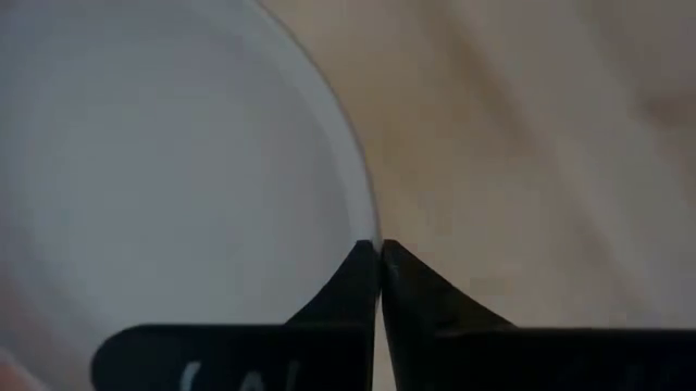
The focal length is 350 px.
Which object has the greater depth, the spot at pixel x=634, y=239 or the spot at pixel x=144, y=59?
the spot at pixel x=634, y=239
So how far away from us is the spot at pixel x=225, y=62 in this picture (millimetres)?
119mm
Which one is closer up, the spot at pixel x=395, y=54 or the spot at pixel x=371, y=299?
the spot at pixel x=371, y=299
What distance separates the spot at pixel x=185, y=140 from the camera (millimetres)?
132mm
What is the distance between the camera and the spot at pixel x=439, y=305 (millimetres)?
66mm
